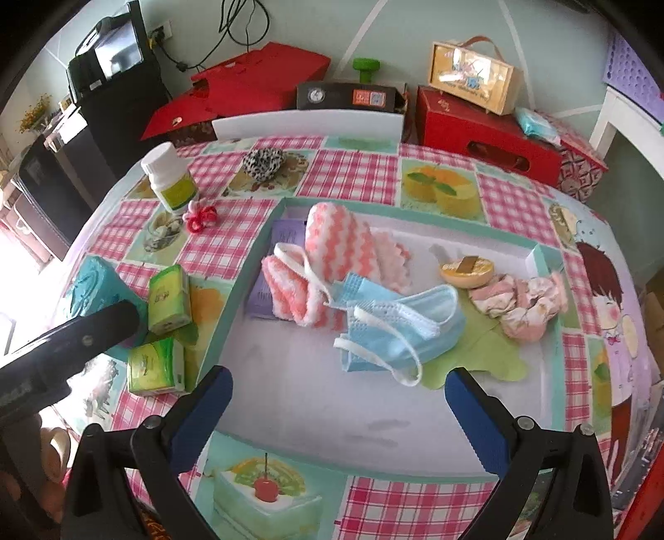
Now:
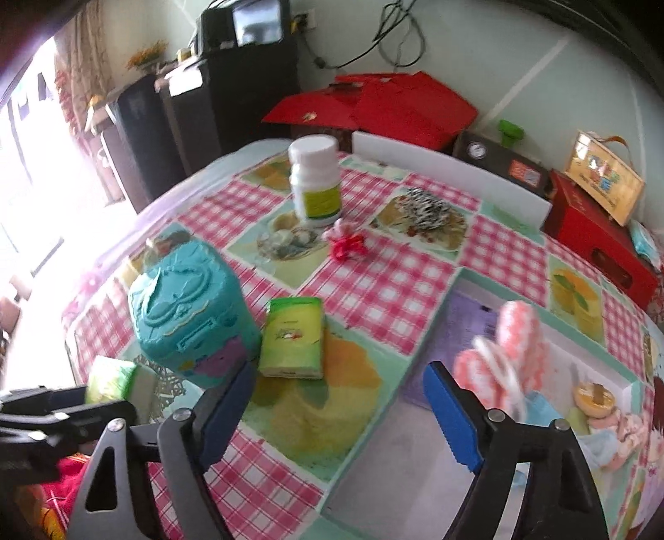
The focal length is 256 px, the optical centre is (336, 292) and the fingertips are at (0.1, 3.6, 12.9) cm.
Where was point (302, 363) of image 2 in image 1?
[170, 312]
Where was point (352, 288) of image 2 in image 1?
[208, 248]
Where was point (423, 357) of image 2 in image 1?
[253, 278]
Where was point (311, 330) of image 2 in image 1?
[174, 287]
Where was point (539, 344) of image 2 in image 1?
[362, 234]
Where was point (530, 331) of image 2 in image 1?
[332, 224]
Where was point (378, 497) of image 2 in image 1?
[246, 405]
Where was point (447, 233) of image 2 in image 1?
[288, 176]
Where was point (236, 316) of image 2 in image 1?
[118, 293]
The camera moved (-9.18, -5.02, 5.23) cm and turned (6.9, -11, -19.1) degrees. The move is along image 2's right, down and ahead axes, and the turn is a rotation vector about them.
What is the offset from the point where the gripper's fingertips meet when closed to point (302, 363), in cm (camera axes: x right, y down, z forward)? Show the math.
In image 1: (170, 312)
Lens distortion: too large to triangulate
Depth by eye: about 17.4 cm
Right of the camera = (x - centre x) * depth / focal length = (302 - 336) * 17.4 / 256 = -2.3 cm
Down from the camera = (y - centre y) * depth / focal length = (363 - 292) * 17.4 / 256 = 4.8 cm
From the fingertips = (right, down, depth) - fingertips = (-2.3, 4.8, 17.4) - (0.1, 3.6, 12.9) = (-2.4, 1.2, 4.5) cm
Between the fingers? no
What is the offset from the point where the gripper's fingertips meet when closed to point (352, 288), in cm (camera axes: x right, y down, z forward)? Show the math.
In image 1: (208, 248)
Lens distortion: too large to triangulate
Depth by eye: about 24.2 cm
Right of the camera = (x - centre x) * depth / focal length = (352 - 336) * 24.2 / 256 = 1.5 cm
Down from the camera = (y - centre y) * depth / focal length = (288 - 292) * 24.2 / 256 = -0.4 cm
From the fingertips = (right, down, depth) - fingertips = (1.5, -0.4, 24.2) - (0.1, 3.6, 12.9) = (1.4, -4.0, 11.3) cm
Between the fingers? no
